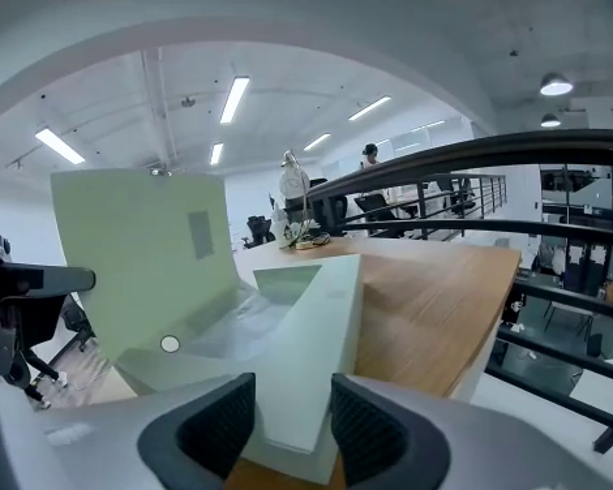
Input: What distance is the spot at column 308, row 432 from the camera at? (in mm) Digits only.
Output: 61
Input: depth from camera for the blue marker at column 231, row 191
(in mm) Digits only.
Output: no blue marker in this image
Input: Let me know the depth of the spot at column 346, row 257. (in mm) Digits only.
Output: 338
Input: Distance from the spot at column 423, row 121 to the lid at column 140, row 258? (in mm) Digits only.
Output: 5906
